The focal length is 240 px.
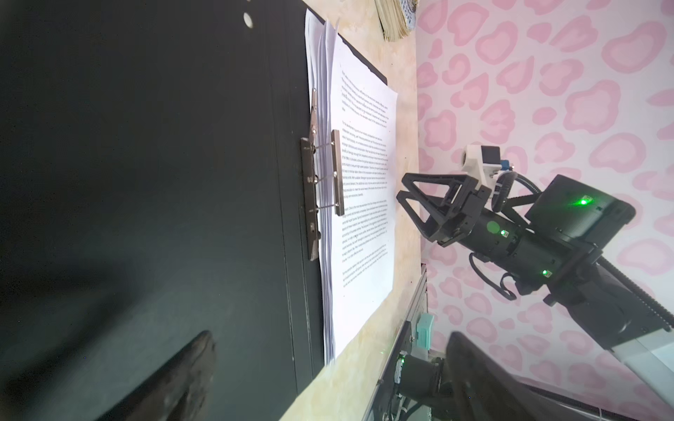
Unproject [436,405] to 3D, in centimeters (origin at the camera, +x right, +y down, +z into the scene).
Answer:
(16.6, 28.2, 36.5)

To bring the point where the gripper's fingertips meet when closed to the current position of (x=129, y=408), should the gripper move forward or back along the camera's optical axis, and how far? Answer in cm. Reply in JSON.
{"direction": "back", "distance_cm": 3.4}

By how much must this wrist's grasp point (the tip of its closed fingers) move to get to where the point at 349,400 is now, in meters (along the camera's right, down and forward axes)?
(0.026, 0.167, 0.196)

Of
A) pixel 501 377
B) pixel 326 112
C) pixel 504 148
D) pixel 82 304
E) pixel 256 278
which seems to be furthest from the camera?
pixel 504 148

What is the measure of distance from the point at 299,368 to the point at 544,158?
62.6 centimetres

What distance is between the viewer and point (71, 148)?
87mm

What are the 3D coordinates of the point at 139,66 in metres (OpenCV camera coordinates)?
(-0.083, -0.059, 0.103)

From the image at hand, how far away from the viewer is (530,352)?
618 millimetres

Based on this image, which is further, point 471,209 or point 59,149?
point 471,209

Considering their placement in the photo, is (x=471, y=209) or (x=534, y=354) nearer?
(x=471, y=209)

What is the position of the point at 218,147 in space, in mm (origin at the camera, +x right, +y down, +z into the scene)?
(-63, -34, 135)

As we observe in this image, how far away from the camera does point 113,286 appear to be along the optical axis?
0.321 feet

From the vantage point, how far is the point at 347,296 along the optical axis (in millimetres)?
276

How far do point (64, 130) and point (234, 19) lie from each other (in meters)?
0.105

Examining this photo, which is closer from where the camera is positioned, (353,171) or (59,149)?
(59,149)

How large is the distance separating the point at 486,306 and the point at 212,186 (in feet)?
2.492

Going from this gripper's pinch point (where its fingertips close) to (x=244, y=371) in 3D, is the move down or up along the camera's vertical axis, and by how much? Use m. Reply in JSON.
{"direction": "down", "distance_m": 0.047}

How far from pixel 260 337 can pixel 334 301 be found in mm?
100

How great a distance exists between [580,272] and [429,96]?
1.518ft

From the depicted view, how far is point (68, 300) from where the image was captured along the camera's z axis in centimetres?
8.7

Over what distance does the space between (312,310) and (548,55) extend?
635 millimetres

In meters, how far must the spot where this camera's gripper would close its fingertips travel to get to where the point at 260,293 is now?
0.085

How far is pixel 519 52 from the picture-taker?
0.486 metres

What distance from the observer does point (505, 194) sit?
0.318 meters

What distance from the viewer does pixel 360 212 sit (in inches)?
11.68

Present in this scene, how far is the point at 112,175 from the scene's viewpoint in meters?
0.097

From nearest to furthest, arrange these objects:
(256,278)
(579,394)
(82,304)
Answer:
(82,304) < (256,278) < (579,394)
